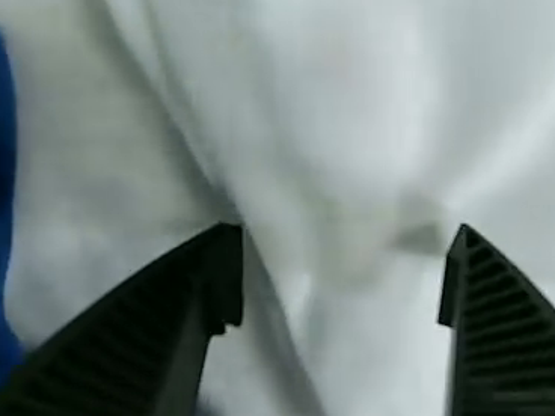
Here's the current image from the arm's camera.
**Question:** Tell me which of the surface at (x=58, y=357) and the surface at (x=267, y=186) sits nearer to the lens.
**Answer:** surface at (x=58, y=357)

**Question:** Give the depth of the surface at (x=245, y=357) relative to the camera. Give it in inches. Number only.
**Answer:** 5.9

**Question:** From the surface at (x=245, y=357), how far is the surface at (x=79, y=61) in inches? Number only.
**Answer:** 2.9

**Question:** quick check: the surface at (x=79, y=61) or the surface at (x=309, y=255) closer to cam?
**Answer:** surface at (x=79, y=61)

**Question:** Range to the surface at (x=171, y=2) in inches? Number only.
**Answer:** 4.1

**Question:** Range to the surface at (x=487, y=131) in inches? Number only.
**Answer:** 4.8

